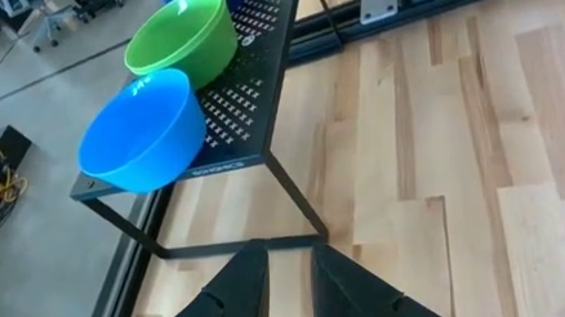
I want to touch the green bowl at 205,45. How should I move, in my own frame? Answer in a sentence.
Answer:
The end effector reaches the green bowl at 205,45 with its fingertips after moving 6 cm left, 5 cm up and 31 cm forward.
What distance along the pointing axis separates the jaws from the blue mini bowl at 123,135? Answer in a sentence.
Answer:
In the pointing direction, the distance still to close between the jaws and the blue mini bowl at 123,135 is 30 cm.
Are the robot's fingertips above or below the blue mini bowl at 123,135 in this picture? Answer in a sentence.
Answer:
The robot's fingertips appear below the blue mini bowl at 123,135 in the picture.
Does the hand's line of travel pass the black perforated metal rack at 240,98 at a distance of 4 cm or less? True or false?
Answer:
True
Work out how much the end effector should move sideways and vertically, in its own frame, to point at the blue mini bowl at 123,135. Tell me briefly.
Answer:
Move the gripper 14 cm left and 4 cm down.
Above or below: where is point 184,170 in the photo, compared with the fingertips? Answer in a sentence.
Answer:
In the photo, point 184,170 is above the fingertips.
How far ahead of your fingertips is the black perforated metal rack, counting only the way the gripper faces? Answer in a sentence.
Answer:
Along the gripper's pointing direction, the black perforated metal rack lies ahead of the fingertips by 28 cm.
